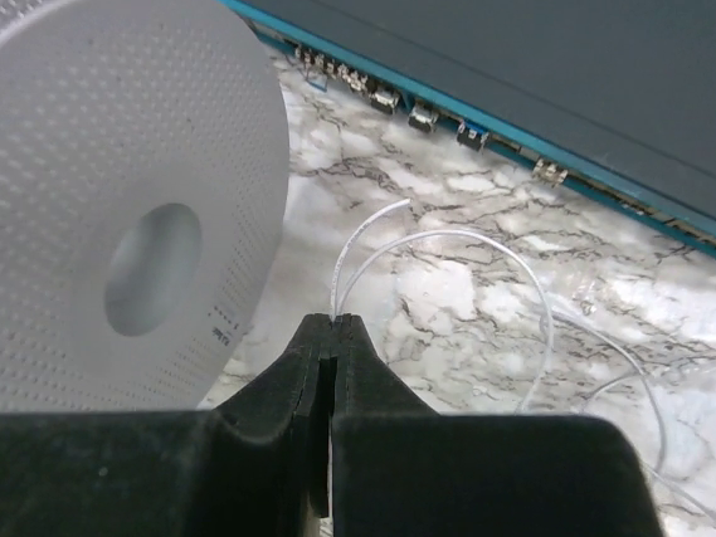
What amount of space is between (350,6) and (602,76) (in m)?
0.12

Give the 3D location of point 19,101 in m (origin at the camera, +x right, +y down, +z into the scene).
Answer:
(-0.079, -0.039, 0.113)

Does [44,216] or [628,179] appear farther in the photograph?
[628,179]

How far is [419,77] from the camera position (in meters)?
0.23

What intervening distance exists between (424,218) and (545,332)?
0.284 ft

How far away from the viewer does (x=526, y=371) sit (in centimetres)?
25.4

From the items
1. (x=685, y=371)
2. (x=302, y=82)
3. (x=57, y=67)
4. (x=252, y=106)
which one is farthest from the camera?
(x=302, y=82)

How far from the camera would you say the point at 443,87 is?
8.97 inches

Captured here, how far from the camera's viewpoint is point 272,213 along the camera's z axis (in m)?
0.26

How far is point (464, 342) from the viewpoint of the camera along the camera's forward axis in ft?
0.86

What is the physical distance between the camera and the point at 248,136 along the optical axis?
0.692 feet

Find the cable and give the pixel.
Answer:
(453, 232)

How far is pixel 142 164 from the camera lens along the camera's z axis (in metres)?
0.16

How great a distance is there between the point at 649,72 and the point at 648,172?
44 millimetres

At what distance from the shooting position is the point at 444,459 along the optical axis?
0.03m

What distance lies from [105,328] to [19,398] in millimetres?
34

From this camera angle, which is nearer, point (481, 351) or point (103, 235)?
point (103, 235)

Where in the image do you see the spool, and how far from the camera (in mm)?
(101, 198), 147 mm

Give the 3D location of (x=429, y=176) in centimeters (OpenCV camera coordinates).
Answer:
(3.9, -5.0, 27.0)
